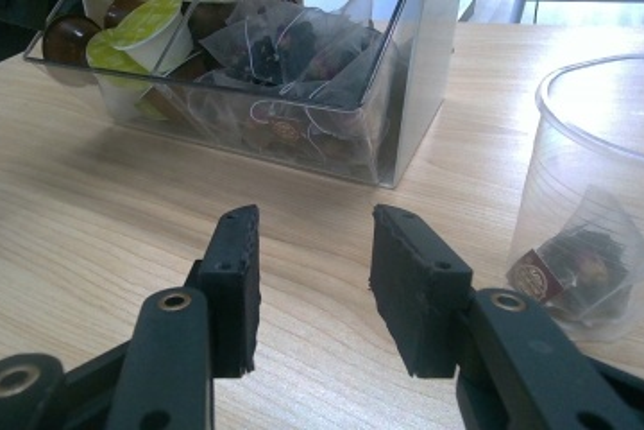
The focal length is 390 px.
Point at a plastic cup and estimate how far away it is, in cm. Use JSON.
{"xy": [585, 255], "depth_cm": 13.4}
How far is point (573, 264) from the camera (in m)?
0.14
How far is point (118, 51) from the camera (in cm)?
24.5
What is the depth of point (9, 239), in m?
0.25
